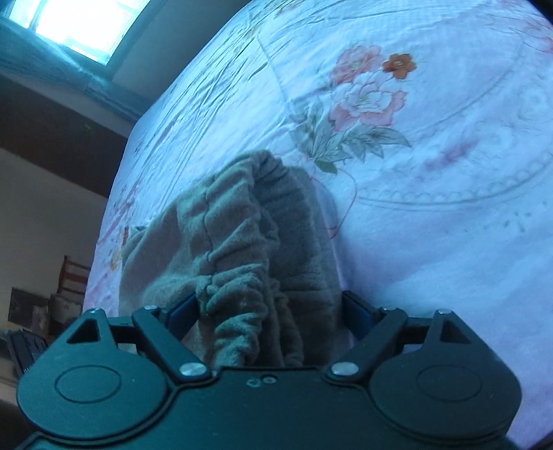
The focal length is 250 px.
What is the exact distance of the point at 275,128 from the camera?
0.24 metres

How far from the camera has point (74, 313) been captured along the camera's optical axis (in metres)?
1.56

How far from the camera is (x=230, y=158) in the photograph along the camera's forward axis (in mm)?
287

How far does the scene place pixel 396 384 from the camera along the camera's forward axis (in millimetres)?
47

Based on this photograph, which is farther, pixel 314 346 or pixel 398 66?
pixel 398 66

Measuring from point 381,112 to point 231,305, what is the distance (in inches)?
6.35

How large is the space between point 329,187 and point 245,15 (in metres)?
0.87

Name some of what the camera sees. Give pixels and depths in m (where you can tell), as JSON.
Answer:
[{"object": "window", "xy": [69, 24]}, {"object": "elastic waistband", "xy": [241, 277], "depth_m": 0.111}, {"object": "sheet", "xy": [431, 172], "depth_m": 0.120}, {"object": "pants", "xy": [235, 225], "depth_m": 0.128}, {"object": "wooden chair", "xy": [72, 273], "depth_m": 1.752}]

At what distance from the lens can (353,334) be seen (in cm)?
11.4

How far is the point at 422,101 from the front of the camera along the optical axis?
0.442 feet

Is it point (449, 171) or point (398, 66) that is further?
point (398, 66)

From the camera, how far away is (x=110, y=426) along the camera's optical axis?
32mm

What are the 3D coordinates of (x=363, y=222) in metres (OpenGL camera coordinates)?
(0.055, 0.007, -0.144)

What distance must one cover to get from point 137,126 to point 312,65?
4.284 ft

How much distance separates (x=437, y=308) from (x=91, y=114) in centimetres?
230.7

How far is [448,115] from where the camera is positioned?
119 millimetres

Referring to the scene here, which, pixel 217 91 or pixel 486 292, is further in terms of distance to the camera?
pixel 217 91

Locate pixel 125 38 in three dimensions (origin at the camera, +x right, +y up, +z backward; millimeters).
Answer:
(-975, 1318, -1136)
